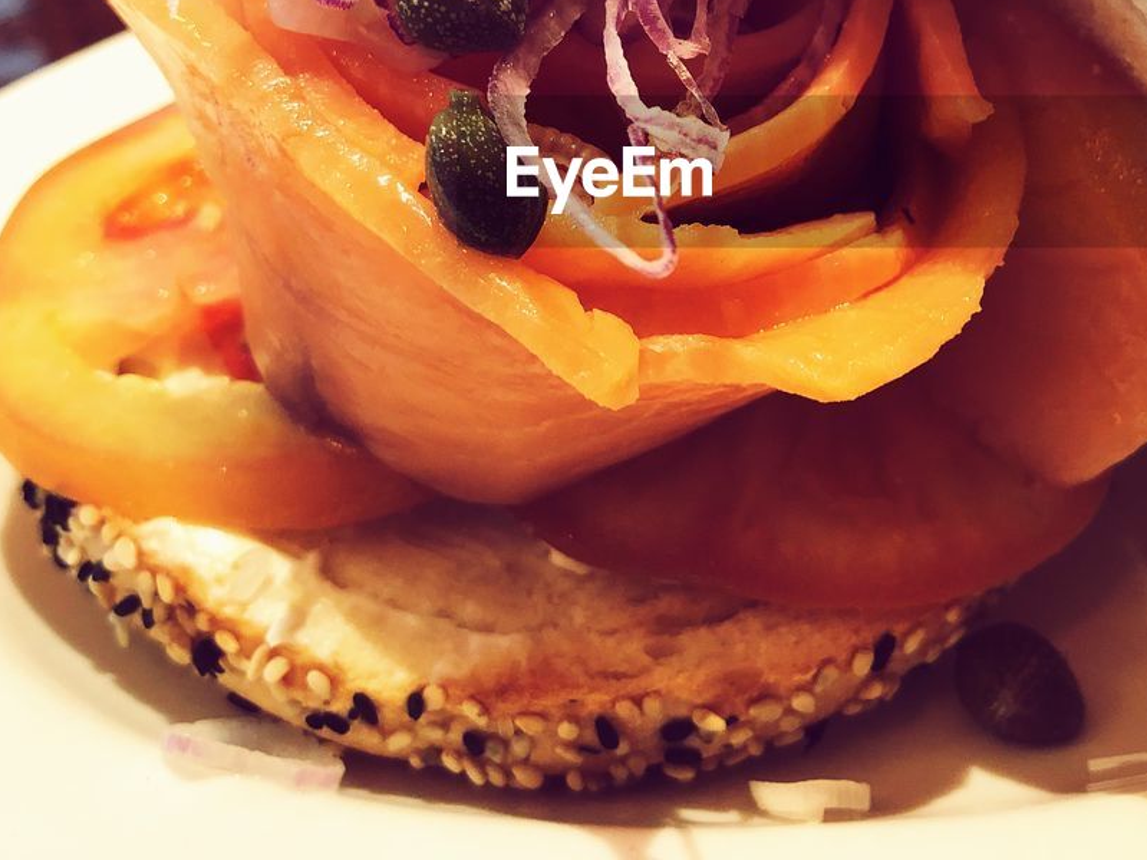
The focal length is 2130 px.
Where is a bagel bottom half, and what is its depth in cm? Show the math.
Position in the image: (488, 643)
Edges: (48, 549), (885, 695)
Span in pixels = √((885 - 48)² + (695 - 549)²) = 850 px
Physical span ≈ 8.6 cm
Distance = focal length · physical span / span in pixels = 2130 · 8.6 / 850 = 21.6 cm
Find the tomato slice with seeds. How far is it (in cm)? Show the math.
Position in the image: (145, 353)
Edges: (23, 198), (280, 526)
Span in pixels = √((280 - 23)² + (526 - 198)²) = 417 px
Physical span ≈ 4.6 cm
Distance = focal length · physical span / span in pixels = 2130 · 4.6 / 417 = 23.5 cm
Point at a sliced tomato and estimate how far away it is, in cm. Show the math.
Position in the image: (821, 504)
Edges: (528, 510), (1097, 504)
Span in pixels = √((1097 - 528)² + (510 - 504)²) = 569 px
Physical span ≈ 6.0 cm
Distance = focal length · physical span / span in pixels = 2130 · 6.0 / 569 = 22.5 cm
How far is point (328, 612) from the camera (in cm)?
21.5
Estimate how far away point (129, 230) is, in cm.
25.0
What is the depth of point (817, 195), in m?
0.220
